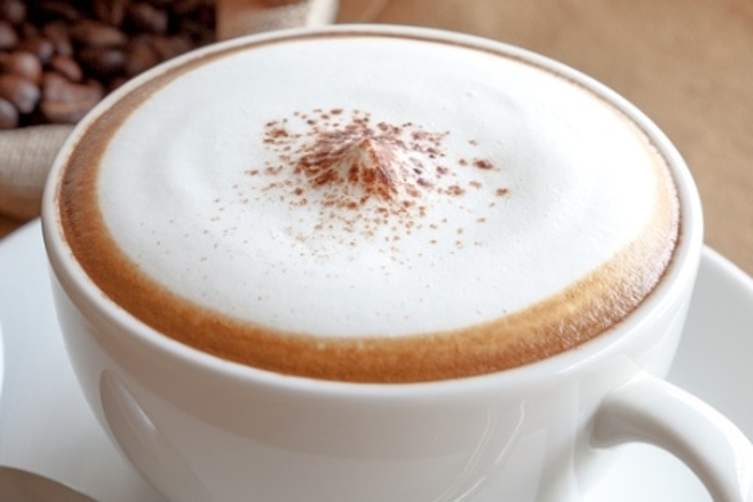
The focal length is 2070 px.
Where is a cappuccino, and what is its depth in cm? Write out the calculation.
Location: (367, 206)
Edge pixels: (55, 191), (675, 220)
Apparent size = sqrt((675 - 55)**2 + (220 - 191)**2) = 621 px
Physical size ~ 9.2 cm
Depth = focal length * physical size / apparent size = 2070 * 9.2 / 621 = 30.7 cm
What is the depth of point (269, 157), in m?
0.316
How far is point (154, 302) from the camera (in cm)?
30.1
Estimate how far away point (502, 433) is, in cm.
29.2
